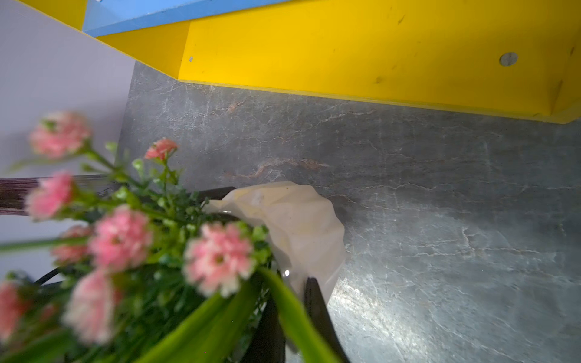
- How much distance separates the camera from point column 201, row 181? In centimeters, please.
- 34 cm
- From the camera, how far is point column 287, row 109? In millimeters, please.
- 263 mm
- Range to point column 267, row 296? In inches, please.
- 3 in
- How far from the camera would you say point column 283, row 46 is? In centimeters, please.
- 26 cm
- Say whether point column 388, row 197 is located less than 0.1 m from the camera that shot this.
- No
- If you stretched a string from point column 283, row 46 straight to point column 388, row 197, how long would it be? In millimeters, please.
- 214 mm
